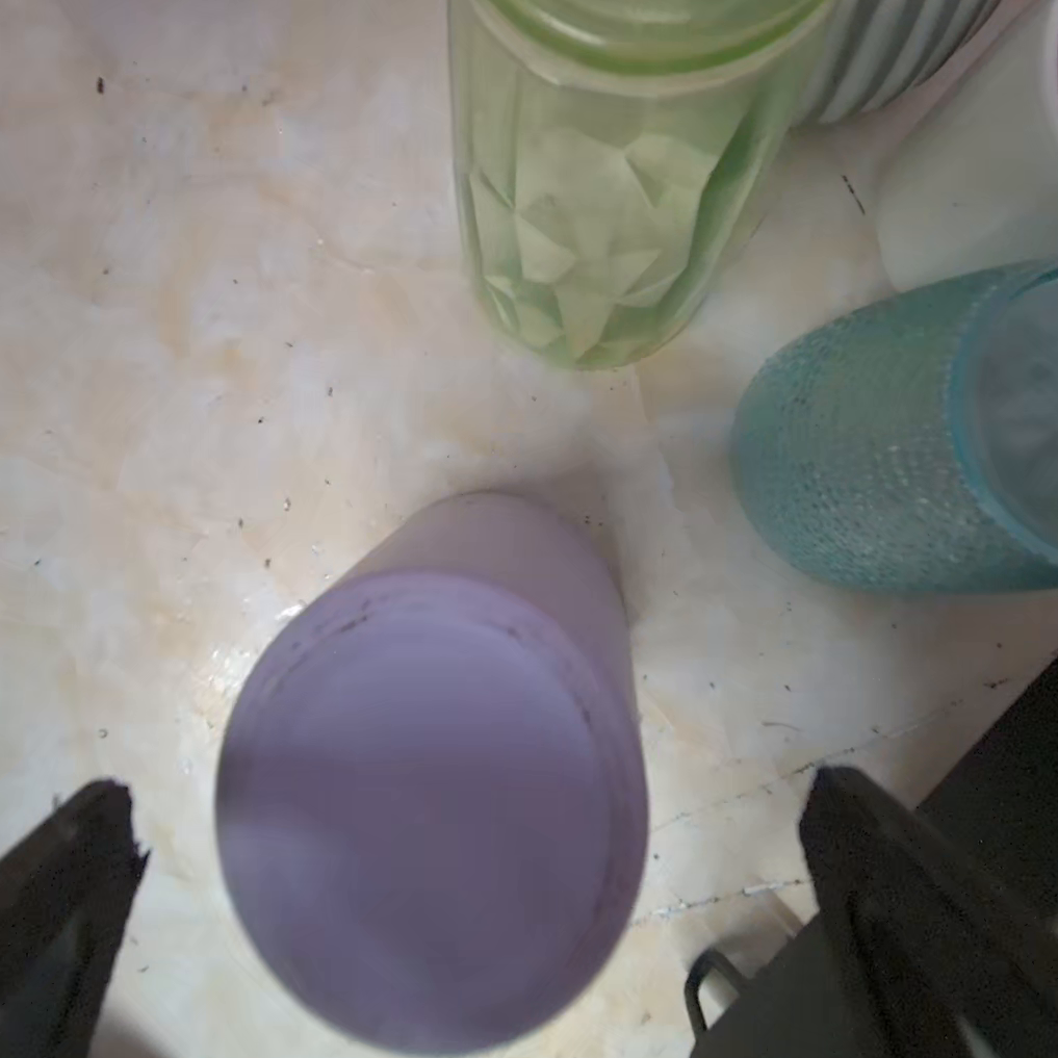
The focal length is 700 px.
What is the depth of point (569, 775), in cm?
9.2
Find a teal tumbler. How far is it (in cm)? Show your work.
Location: (1023, 430)
Opposite edges: (983, 273), (1024, 589)
Apparent span = sqrt((1024 - 983)^2 + (589 - 273)^2) = 319 px
Physical span ≈ 5.8 cm
Depth = focal length * physical span / apparent span = 700 * 5.8 / 319 = 12.7 cm
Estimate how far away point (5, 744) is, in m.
0.233
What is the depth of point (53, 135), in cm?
25.4
